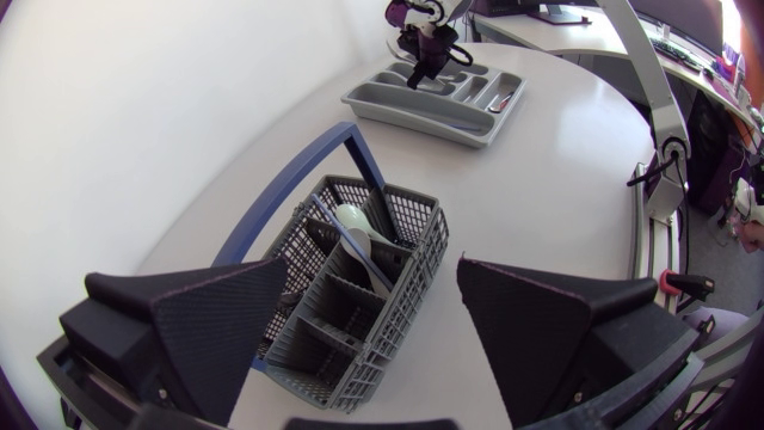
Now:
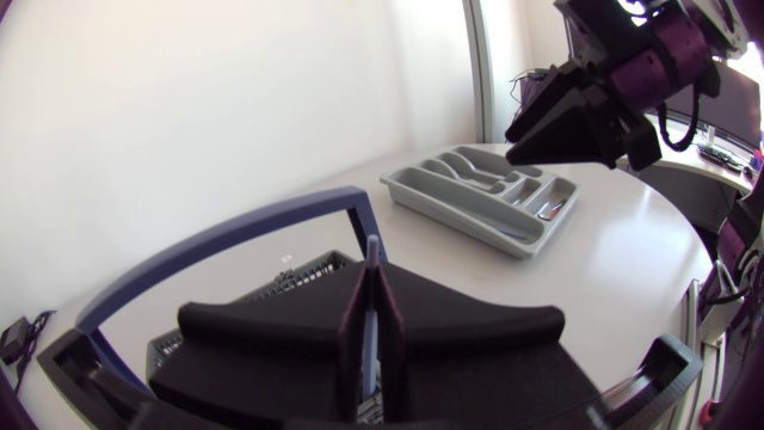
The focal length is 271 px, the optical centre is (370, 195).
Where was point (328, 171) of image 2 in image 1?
[289, 102]
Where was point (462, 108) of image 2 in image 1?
hidden
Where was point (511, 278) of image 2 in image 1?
[472, 166]
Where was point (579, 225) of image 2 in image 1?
[528, 113]
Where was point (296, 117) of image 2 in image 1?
[248, 63]
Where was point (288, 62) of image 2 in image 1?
[228, 16]
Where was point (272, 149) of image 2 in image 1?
[234, 99]
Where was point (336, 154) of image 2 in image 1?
[292, 85]
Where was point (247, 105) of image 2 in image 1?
[201, 68]
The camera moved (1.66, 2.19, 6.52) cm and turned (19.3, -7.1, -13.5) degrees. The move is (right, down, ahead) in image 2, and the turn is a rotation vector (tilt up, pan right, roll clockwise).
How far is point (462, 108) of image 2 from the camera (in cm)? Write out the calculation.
In image 1: hidden, so can't triangulate
Estimated depth: about 115.2 cm
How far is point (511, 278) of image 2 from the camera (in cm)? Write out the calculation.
In image 1: (472, 166)
Lens distortion: too large to triangulate
Estimated depth: about 32.7 cm
